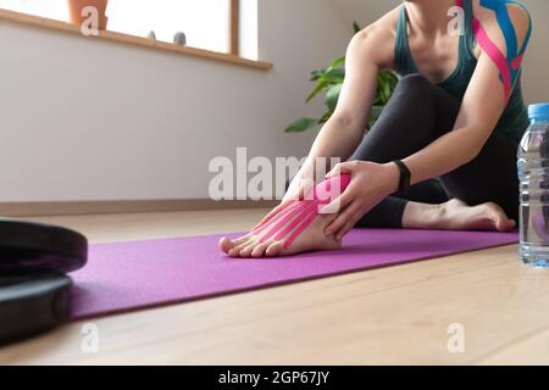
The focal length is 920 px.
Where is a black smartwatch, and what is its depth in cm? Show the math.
Position in the image: (403, 176)
Edges: (399, 160), (405, 190)
Apparent size = √((405 − 399)² + (190 − 160)²) = 31 px
Physical size ≈ 6.5 cm
Distance from the camera = focal length × physical size / apparent size = 920 × 6.5 / 31 = 192.9 cm
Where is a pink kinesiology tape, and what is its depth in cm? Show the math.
Position in the image: (303, 211)
Edges: (260, 241), (349, 176)
Apparent size = √((349 − 260)² + (241 − 176)²) = 110 px
Physical size ≈ 22.6 cm
Distance from the camera = focal length × physical size / apparent size = 920 × 22.6 / 110 = 189.0 cm
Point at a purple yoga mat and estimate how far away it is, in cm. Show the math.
Position in the image: (222, 273)
Edges: (76, 284), (515, 237)
Apparent size = √((515 − 76)² + (284 − 237)²) = 442 px
Physical size ≈ 82.4 cm
Distance from the camera = focal length × physical size / apparent size = 920 × 82.4 / 442 = 171.5 cm
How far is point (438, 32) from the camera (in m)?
2.340
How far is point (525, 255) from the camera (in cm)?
178.1
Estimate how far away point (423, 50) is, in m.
2.384
